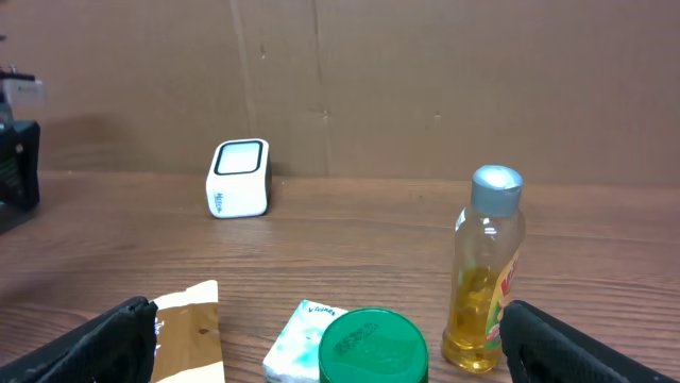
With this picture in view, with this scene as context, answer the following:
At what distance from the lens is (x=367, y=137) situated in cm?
61.0

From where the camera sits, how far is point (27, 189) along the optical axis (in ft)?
0.998

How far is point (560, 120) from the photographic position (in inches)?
20.85

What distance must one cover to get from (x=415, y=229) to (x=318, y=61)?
12.55 inches

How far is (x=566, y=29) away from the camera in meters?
0.479

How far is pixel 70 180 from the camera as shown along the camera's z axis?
734 millimetres

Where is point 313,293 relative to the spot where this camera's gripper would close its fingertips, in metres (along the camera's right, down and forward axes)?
(-0.025, 0.077, 0.278)

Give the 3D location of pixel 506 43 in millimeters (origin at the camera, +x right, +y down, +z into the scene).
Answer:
(249, -216, 503)

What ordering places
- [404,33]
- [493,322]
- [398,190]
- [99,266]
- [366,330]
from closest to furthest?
[366,330] < [493,322] < [99,266] < [404,33] < [398,190]

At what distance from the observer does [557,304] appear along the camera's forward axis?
33.5 cm

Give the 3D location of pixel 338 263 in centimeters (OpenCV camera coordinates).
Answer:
(0.2, 8.8, 41.6)

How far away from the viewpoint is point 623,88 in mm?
494

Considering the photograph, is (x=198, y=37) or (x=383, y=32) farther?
(x=198, y=37)

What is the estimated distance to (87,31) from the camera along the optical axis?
0.645m

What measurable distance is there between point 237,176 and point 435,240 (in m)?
0.300

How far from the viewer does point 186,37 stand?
0.606 meters

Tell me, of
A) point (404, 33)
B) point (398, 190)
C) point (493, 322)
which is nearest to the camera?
point (493, 322)

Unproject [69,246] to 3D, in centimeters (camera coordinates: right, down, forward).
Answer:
(-38.4, 8.1, 49.0)

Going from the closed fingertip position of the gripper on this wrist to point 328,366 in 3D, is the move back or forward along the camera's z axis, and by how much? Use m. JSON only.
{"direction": "forward", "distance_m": 0.103}

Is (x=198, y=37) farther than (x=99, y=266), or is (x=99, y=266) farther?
(x=198, y=37)

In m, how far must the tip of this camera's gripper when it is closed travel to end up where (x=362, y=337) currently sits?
0.133

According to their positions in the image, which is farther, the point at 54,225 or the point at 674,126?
the point at 54,225

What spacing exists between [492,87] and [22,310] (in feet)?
2.209

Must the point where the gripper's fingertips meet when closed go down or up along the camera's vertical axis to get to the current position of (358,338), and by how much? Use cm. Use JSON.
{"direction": "down", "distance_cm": 5.8}

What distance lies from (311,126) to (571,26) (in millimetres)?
416

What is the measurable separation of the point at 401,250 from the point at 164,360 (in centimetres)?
28.4

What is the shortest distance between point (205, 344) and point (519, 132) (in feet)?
1.749
